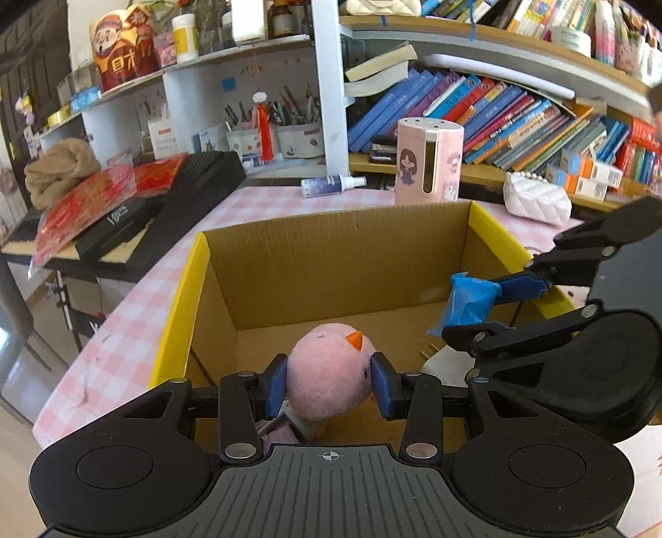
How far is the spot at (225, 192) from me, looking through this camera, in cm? That's 58.2cm.
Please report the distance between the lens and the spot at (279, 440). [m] Approximately 0.182m.
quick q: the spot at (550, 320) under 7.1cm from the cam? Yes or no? no
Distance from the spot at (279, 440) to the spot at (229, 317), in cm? Looks like 13.6cm.
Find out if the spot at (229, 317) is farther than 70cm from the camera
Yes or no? no
